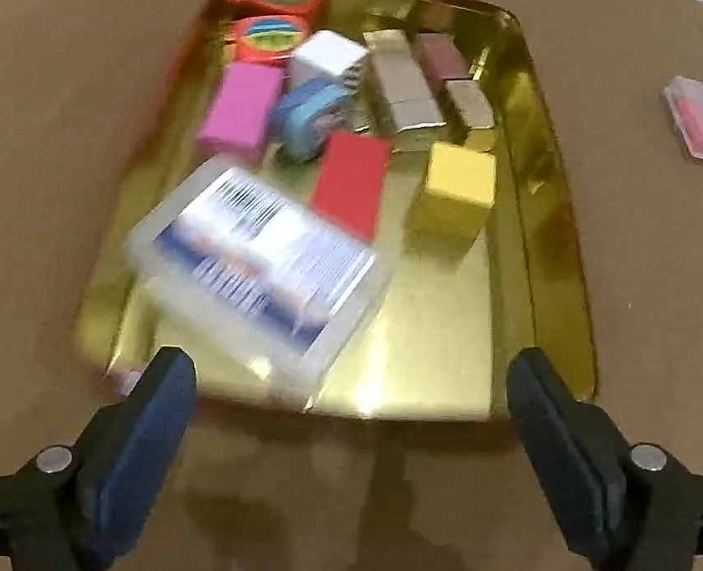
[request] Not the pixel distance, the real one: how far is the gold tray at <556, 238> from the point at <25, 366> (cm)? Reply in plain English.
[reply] roughly 25.2 cm
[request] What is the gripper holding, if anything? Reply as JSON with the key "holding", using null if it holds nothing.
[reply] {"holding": null}
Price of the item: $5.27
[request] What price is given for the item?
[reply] $5.27
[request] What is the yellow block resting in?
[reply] The gold tray
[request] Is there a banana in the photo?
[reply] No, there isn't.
